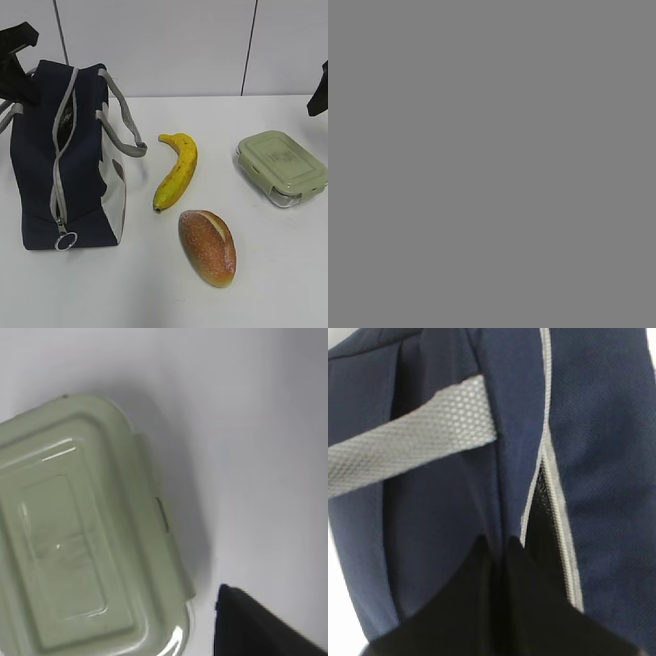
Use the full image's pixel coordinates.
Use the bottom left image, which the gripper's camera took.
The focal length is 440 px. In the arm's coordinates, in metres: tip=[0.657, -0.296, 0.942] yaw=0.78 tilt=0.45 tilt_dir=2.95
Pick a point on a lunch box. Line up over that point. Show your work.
Lunch box: at (76, 572)
Going straight down, the gripper lands at: (142, 572)
Offset right in the picture ≈ -0.032 m
Offset up in the picture ≈ -0.001 m
Picture right, in the arm's axes = (cos(yaw), sin(yaw)) = (cos(0.78), sin(0.78)) = (0.711, 0.703)
Picture up, in the arm's axes = (-sin(yaw), cos(yaw)) = (-0.703, 0.711)
Move = offset right × picture right + offset up × picture up = -0.032 × (0.711, 0.703) + (-0.001) × (-0.703, 0.711) = (-0.022, -0.023) m
Target = tip + move = (0.657, -0.296) + (-0.022, -0.023) = (0.635, -0.319) m
Length of the move = √((-0.022)² + (-0.023)²) = 0.032 m
Lined up already (within 0.02 m)? 0.032 ≥ 0.02, so no
